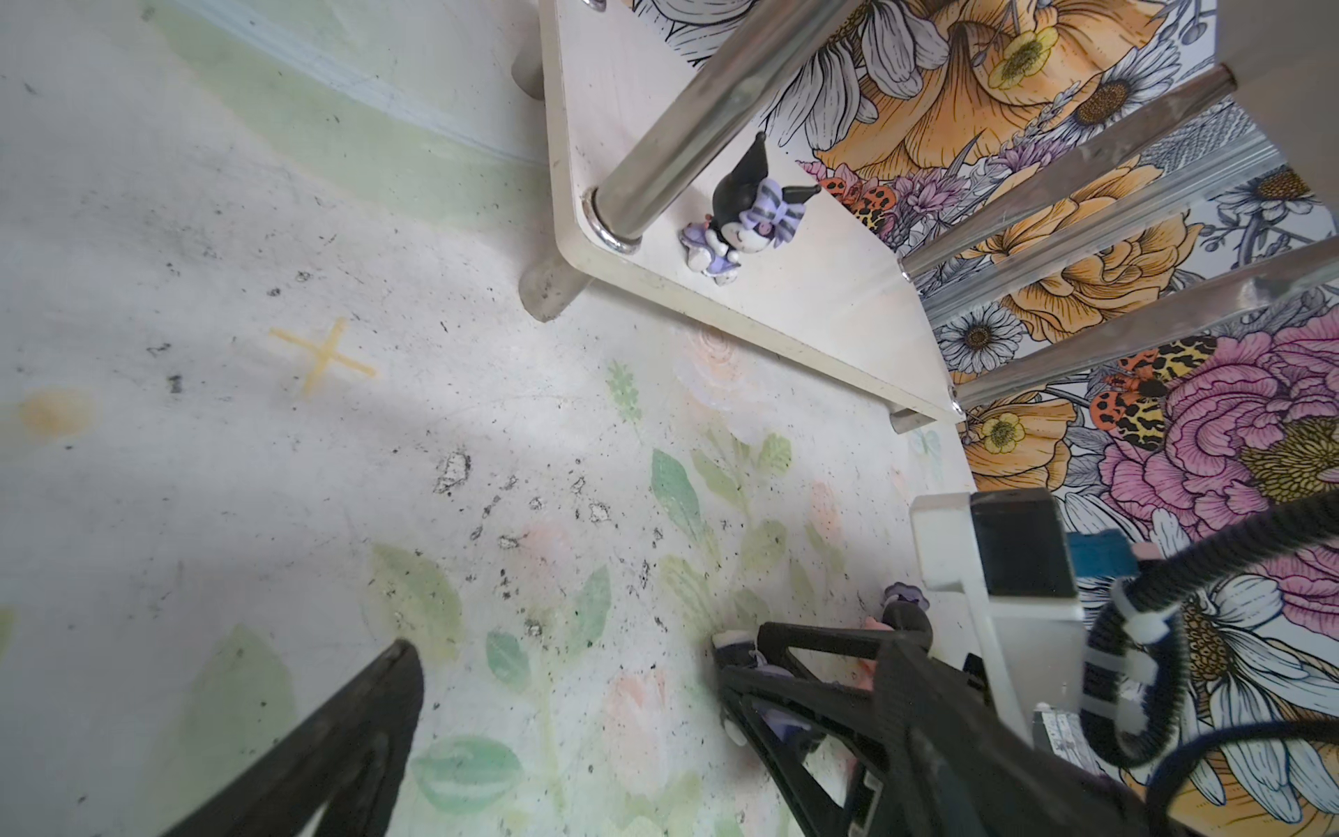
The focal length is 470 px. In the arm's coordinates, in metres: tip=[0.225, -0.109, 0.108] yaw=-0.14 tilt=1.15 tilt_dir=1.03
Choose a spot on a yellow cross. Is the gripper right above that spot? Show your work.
Yellow cross: pixel (323, 350)
Going straight down, the gripper lands at: (454, 687)
Offset right in the picture: about -0.068 m
Offset up in the picture: about 0.098 m
Picture right, in the arm's axes = (cos(yaw), sin(yaw)) = (cos(-0.14), sin(-0.14)) = (0.990, -0.140)
Picture up, in the arm's axes = (-sin(yaw), cos(yaw)) = (0.140, 0.990)
Move = offset right * picture right + offset up * picture up = -0.068 * (0.990, -0.140) + 0.098 * (0.140, 0.990) = (-0.054, 0.107) m
Target = tip + move = (0.225, -0.109) + (-0.054, 0.107) = (0.171, -0.002) m
Length of the move = sqrt((-0.054)^2 + 0.107^2) = 0.120 m
Lined up (within 0.02 m)? 0.120 >= 0.02, so no
